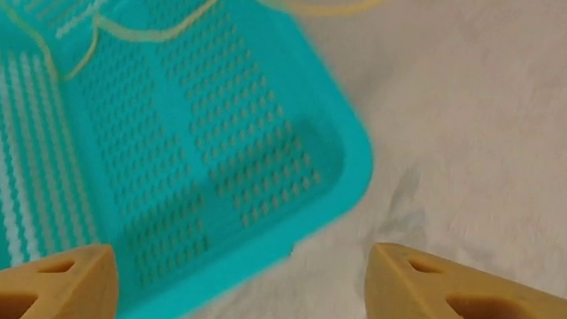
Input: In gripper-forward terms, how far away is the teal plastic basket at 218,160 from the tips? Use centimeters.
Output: 24.3
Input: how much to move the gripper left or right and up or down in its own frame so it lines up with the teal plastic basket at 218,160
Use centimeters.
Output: left by 2.0 and down by 14.0
